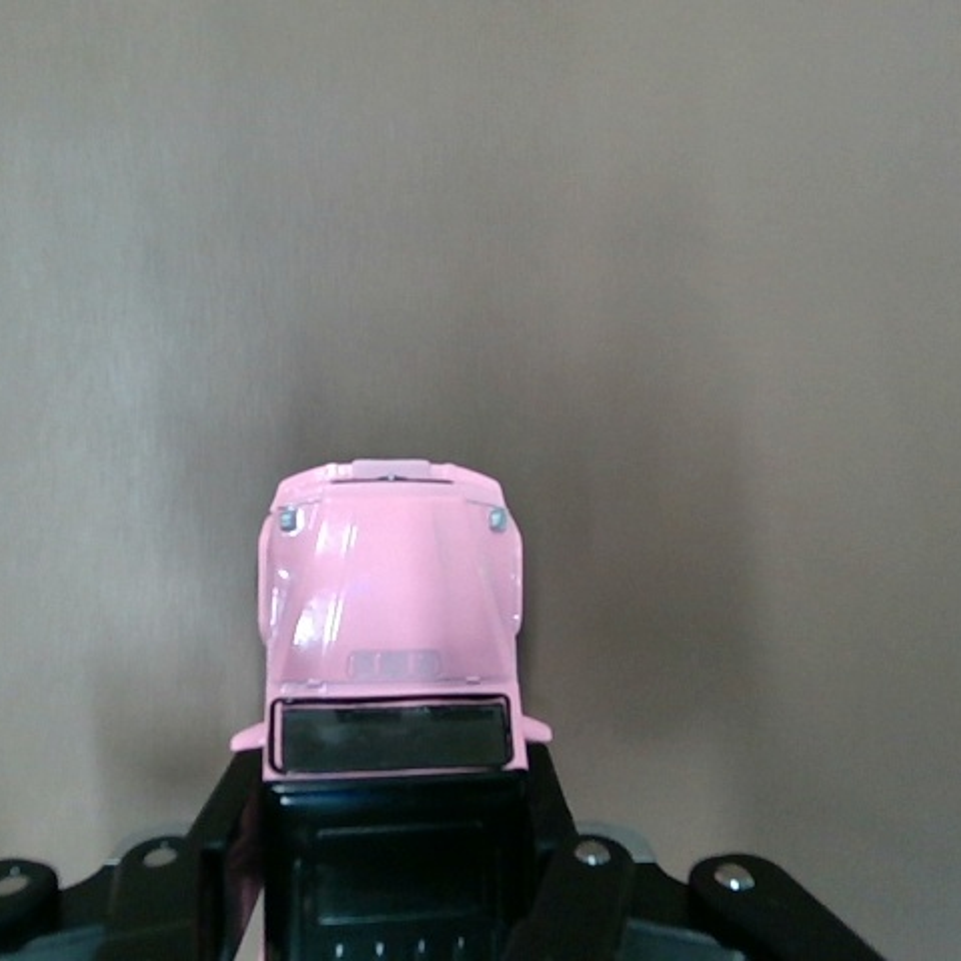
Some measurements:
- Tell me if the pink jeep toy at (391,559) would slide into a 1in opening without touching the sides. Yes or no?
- No
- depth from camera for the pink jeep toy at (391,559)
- 14.5cm
